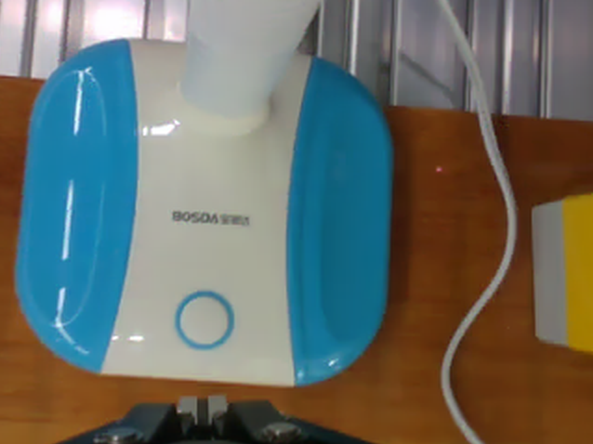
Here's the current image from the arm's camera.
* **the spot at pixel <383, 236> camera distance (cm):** 39.4
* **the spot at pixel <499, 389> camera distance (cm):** 42.5
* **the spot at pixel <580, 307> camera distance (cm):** 38.7
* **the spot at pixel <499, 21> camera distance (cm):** 44.2
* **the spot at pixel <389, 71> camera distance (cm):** 43.0
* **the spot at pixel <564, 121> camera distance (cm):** 44.2
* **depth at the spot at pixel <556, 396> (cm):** 43.1
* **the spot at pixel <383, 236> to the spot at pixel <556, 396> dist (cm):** 12.2
